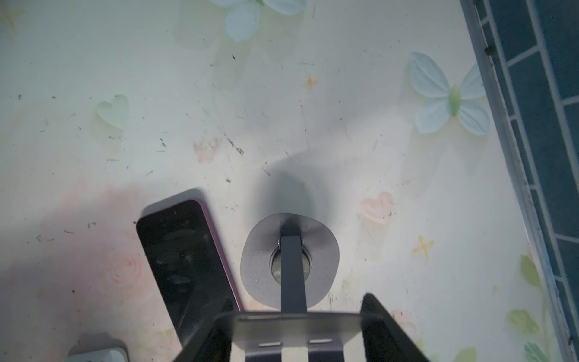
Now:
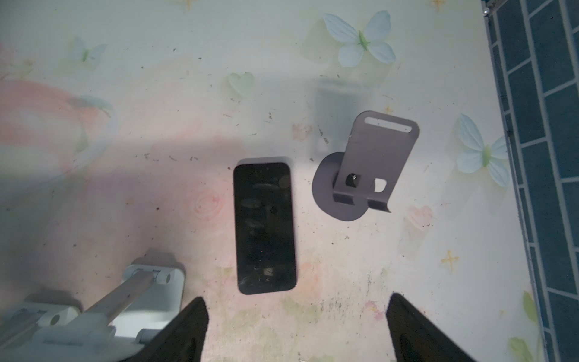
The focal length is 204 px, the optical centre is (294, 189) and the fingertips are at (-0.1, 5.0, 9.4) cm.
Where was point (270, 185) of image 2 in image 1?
[182, 230]
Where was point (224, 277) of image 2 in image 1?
[168, 340]
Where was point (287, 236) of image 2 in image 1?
[220, 281]
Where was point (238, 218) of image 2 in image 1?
[159, 278]
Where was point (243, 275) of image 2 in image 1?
[185, 336]
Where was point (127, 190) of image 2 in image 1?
[33, 282]
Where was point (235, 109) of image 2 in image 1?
[118, 149]
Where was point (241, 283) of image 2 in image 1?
[184, 344]
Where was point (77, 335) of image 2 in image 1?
out of view
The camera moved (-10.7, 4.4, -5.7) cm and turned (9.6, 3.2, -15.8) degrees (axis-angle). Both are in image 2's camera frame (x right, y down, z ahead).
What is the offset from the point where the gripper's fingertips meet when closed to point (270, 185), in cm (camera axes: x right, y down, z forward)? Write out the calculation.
Same point in image 1: (182, 230)
Lens distortion: small
Corrected for the turn = (182, 230) rotated by (-9.6, -3.2, 15.8) degrees = (150, 232)
Disparity in x = 150 - 270 = -120 px
Pixels from centre = 150 - 294 = -144 px
Depth = (focal length * move right - pixels from centre * move ahead) / disparity = (204 * (-10.7) - (-144) * (-5.7)) / (-120) = (-2182.8 - 820.8) / (-120) = -3003.6 / (-120) = 25.0 cm
Right of the camera = (x - centre x) * depth / focal length = (270 - 294) * 25.0 / 204 = -2.9 cm
Down from the camera = (y - centre y) * depth / focal length = (185 - 189) * 25.0 / 204 = -0.5 cm
From the fingertips = (right, down, depth) - fingertips = (-2.9, -0.5, 25.0) - (-0.1, 5.0, 9.4) = (-2.8, -5.5, 15.6) cm
Is that point where the fingertips would close? no
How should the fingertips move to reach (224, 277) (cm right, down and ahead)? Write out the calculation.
Same point in image 1: (168, 340)
Lens distortion: small
Corrected for the turn = (168, 340) rotated by (-9.6, -3.2, 15.8) degrees = (82, 357)
Disparity in x = 82 - 224 = -142 px
Pixels from centre = 82 - 294 = -212 px
Depth = (focal length * move right - pixels from centre * move ahead) / disparity = (204 * (-10.7) - (-212) * (-5.7)) / (-142) = (-2182.8 - 1208.4) / (-142) = -3391.2 / (-142) = 23.9 cm
Right of the camera: about -8.2 cm
Down from the camera: about 9.7 cm
From the fingertips = (right, down, depth) - fingertips = (-8.2, 9.7, 23.9) - (-0.1, 5.0, 9.4) = (-8.1, 4.7, 14.5) cm
Is that point where the fingertips would close? no
